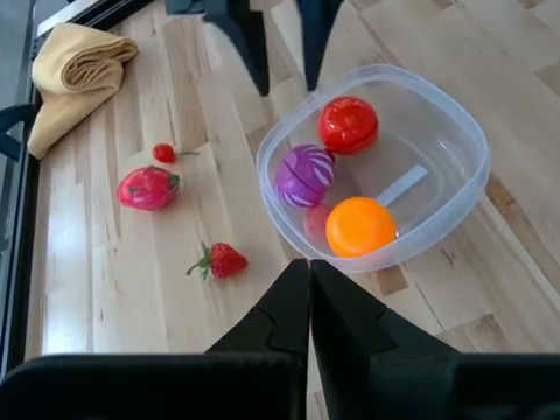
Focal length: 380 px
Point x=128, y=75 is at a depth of 57 cm.
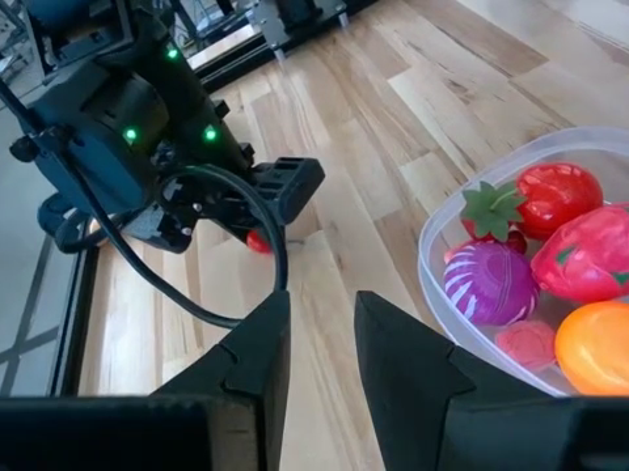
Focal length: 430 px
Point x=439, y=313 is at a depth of 26 cm.
